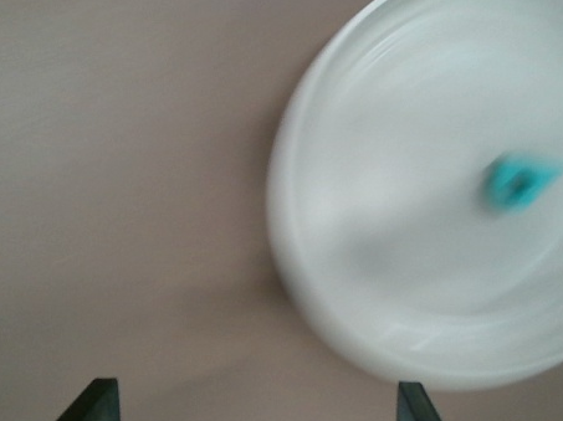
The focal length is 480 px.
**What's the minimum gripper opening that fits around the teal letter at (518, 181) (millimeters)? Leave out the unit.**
32

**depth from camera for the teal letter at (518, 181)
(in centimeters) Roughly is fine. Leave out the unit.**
24

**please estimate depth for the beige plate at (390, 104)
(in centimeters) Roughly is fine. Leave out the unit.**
22

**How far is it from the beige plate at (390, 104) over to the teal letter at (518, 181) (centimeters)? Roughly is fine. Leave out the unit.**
8

